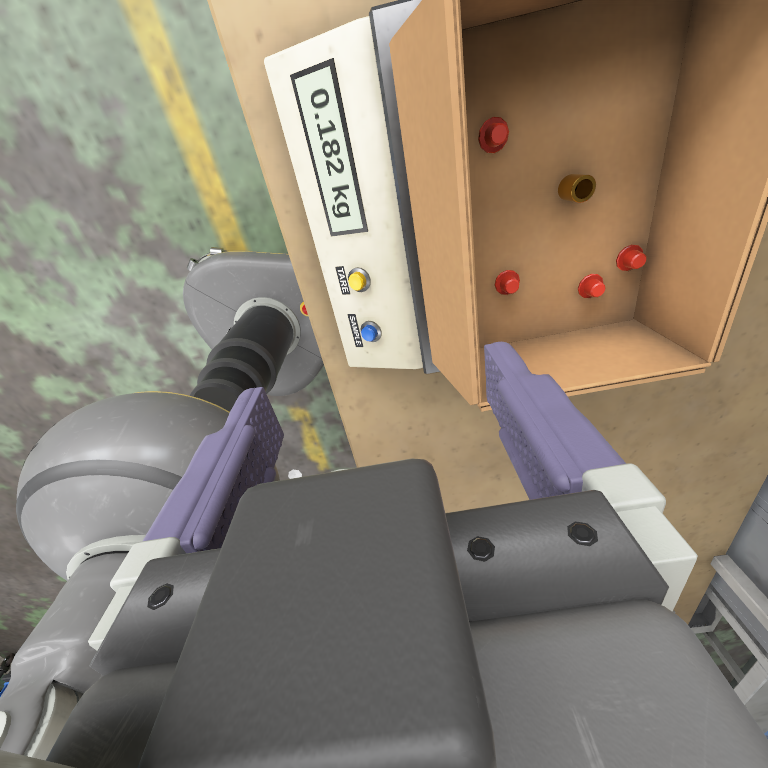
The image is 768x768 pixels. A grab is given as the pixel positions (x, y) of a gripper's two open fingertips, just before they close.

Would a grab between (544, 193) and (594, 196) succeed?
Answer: Yes

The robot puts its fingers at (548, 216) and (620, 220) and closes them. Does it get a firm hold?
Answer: No

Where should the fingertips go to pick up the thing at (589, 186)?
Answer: [[540, 188], [602, 186]]

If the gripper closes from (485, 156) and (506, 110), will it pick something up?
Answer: No

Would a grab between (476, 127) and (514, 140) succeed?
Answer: No

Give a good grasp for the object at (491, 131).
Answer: [[487, 85], [497, 179]]

